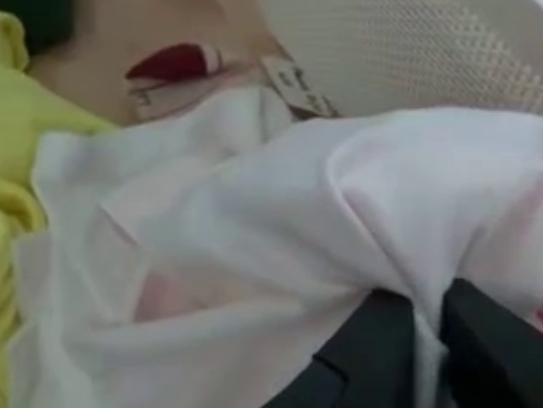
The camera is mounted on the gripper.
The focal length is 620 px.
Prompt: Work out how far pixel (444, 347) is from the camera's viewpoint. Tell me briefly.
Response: It's 3.7 inches away.

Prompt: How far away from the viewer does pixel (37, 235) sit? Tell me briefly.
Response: Around 11.8 inches.

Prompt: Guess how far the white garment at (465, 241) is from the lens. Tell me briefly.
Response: About 4.0 inches from the camera.

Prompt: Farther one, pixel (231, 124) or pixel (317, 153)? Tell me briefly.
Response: Pixel (231, 124) is the farther one.

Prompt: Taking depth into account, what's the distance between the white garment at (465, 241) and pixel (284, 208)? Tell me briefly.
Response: I get 1.2 inches.

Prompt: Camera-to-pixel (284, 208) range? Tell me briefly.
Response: I'd say 4.3 inches.

